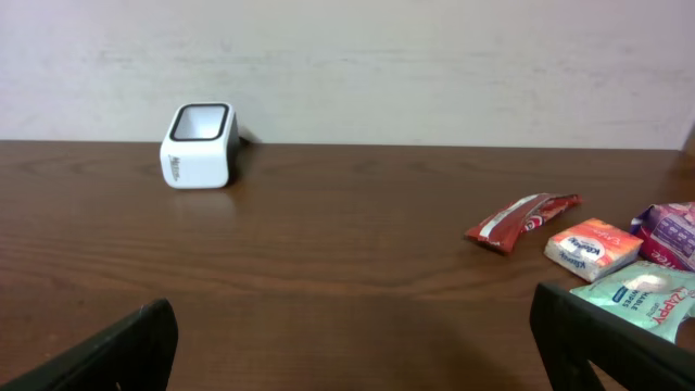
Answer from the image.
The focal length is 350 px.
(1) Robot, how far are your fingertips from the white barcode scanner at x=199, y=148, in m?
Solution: The white barcode scanner at x=199, y=148 is 0.418 m away.
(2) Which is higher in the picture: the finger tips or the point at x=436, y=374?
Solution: In the picture, the finger tips appear higher than the point at x=436, y=374.
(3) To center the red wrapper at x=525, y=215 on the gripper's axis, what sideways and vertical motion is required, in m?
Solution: The alignment correction needed for the red wrapper at x=525, y=215 in the end effector's frame is 0.195 m to the right and 0.109 m down.
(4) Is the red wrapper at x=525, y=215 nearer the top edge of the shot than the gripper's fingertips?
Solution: Yes.
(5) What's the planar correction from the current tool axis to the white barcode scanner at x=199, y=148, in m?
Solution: Move the gripper 0.191 m to the left and 0.064 m down.
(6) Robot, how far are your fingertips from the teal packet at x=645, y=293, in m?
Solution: The teal packet at x=645, y=293 is 0.301 m away.
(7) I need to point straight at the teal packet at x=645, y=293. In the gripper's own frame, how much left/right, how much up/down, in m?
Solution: The sideways and vertical offset from the gripper's axis to the teal packet at x=645, y=293 is 0.236 m to the right and 0.114 m down.
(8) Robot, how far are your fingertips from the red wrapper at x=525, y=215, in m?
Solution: The red wrapper at x=525, y=215 is 0.349 m away.
